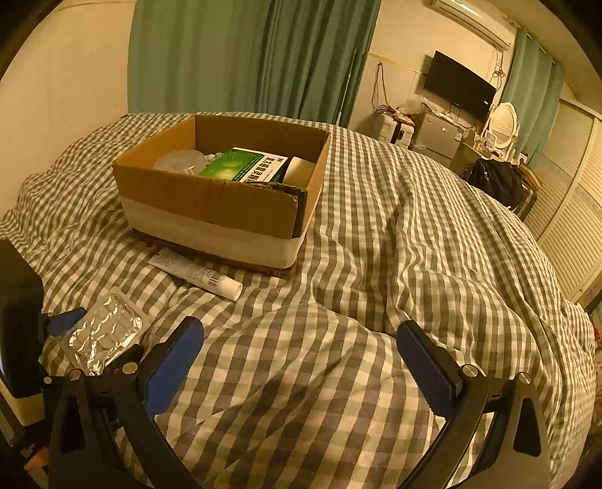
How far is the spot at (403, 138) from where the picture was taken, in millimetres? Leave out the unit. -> 1527
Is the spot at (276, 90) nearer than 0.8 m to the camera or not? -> no
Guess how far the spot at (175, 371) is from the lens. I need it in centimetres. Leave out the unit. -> 7.1
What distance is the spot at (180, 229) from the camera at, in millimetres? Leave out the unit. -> 211
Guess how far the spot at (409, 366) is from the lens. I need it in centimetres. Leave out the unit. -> 8.4
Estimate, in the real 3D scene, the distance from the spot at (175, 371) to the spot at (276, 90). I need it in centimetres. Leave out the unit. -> 237.7
